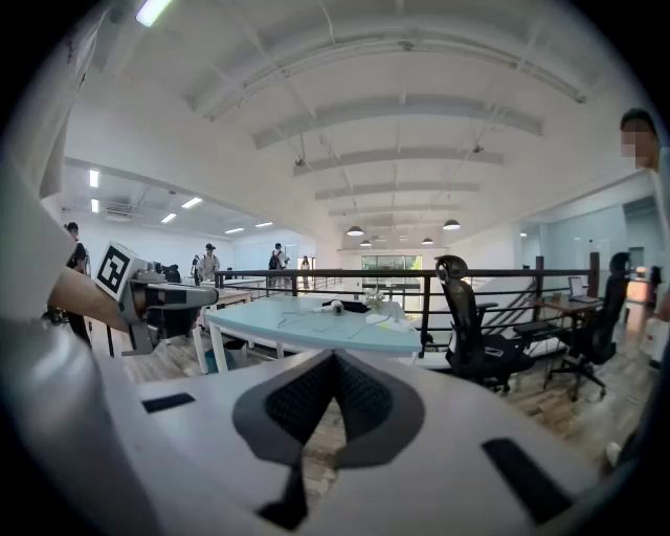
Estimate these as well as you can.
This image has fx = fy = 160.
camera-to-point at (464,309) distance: 0.8 m
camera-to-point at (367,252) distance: 6.6 m
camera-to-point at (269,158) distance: 3.1 m
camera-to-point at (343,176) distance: 4.3 m
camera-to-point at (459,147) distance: 2.6 m
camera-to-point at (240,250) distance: 5.8 m
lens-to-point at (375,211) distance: 5.9 m
